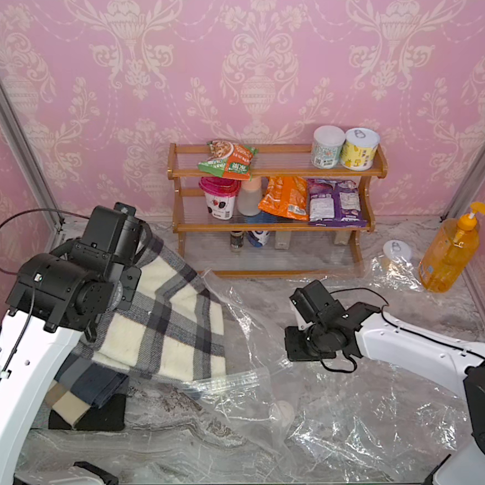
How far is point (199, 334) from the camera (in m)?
0.824
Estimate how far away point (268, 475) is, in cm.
79.6
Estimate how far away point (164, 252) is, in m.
0.751
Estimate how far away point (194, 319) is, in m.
0.834
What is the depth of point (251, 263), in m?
1.142
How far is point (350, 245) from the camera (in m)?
1.152
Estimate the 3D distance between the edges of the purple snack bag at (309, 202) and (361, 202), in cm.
12.7
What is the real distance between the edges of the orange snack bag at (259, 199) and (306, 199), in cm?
12.3
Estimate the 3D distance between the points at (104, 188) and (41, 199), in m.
0.178
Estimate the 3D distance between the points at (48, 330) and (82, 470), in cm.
36.2
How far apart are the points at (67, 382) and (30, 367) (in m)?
0.476
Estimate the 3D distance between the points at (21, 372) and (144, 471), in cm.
51.4
